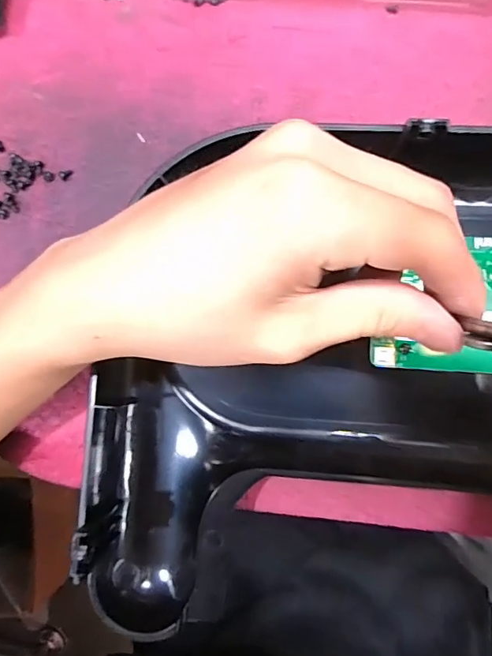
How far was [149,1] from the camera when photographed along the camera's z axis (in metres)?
0.246

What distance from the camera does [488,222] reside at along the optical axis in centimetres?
22.3

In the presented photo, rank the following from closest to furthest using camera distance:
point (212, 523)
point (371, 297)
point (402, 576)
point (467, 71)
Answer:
point (371, 297) → point (212, 523) → point (467, 71) → point (402, 576)

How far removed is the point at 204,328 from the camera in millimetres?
147

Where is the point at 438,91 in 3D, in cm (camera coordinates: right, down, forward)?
(9.2, -11.4, 23.5)

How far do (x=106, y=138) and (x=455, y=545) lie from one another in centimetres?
40.4

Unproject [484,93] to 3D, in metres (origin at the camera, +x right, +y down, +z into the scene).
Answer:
(0.113, -0.111, 0.232)

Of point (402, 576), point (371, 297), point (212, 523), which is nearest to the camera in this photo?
point (371, 297)

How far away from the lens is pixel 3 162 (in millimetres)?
242

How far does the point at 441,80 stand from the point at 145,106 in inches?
5.72

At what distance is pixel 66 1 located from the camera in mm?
249

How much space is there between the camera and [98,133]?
0.241 m

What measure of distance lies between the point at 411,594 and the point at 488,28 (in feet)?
1.234

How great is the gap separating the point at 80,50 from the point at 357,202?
20.1cm

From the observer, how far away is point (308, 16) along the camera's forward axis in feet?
0.787

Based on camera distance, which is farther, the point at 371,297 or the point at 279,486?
the point at 279,486

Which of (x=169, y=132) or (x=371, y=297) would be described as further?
(x=169, y=132)

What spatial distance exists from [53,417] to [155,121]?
0.508ft

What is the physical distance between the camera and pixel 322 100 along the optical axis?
0.237m

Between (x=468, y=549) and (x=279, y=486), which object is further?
(x=468, y=549)

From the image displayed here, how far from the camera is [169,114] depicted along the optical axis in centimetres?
24.0

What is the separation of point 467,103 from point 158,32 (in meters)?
0.157

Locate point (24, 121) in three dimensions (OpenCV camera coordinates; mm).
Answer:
(-113, -106, 242)
